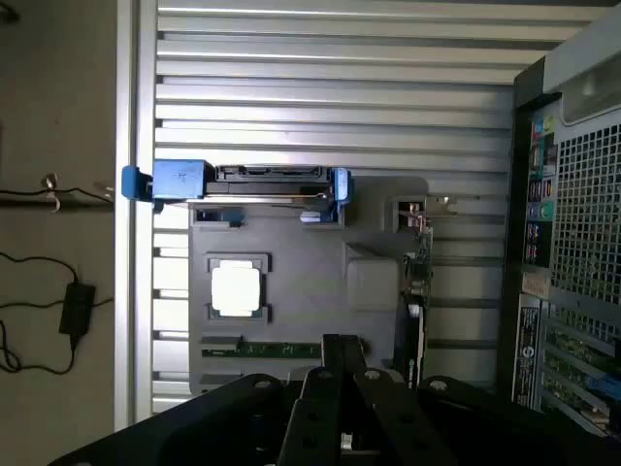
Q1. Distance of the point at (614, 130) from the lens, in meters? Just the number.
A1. 0.239

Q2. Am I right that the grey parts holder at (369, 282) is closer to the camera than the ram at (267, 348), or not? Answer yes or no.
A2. yes

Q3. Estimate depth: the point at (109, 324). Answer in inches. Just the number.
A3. 46.9

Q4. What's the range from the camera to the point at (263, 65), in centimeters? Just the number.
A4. 34.8

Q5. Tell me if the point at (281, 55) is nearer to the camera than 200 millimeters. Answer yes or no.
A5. no

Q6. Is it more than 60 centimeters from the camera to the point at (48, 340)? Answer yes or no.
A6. yes

